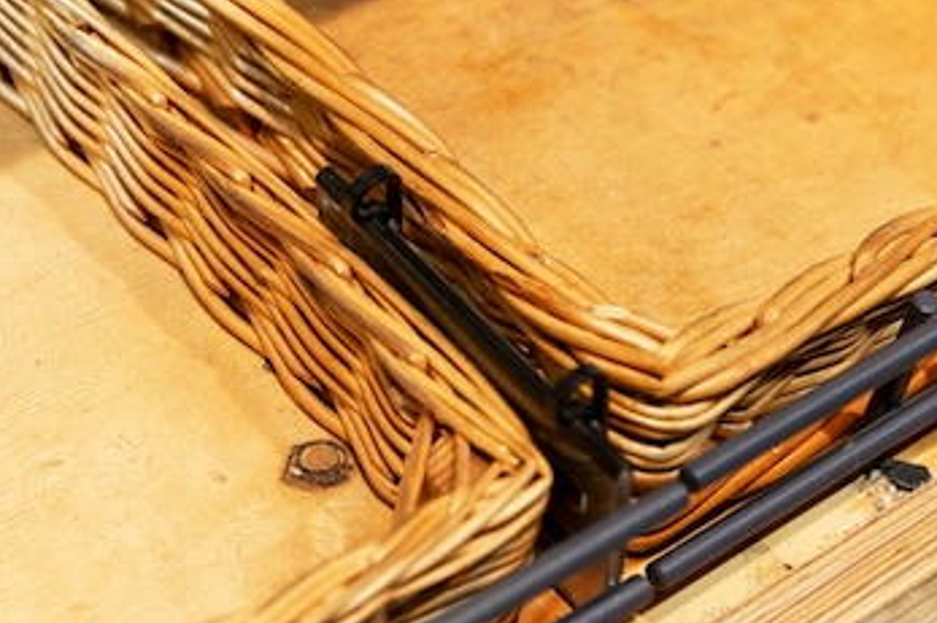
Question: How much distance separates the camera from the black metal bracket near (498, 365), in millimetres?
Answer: 1166 millimetres from the camera.

